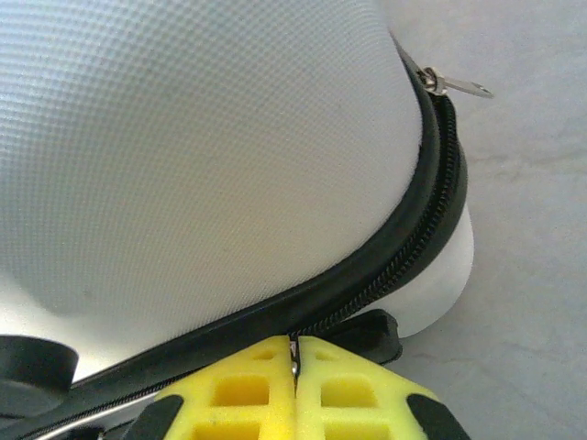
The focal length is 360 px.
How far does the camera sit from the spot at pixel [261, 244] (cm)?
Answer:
approx. 9.3 cm
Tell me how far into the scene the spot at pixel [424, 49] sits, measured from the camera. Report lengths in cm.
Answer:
approx. 30.2 cm
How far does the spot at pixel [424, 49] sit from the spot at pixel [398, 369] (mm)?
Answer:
approx. 258 mm
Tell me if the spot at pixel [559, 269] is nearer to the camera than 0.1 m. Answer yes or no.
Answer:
no
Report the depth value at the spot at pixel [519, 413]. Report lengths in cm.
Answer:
approx. 15.2 cm
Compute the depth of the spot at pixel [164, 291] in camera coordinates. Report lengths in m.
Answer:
approx. 0.093 m
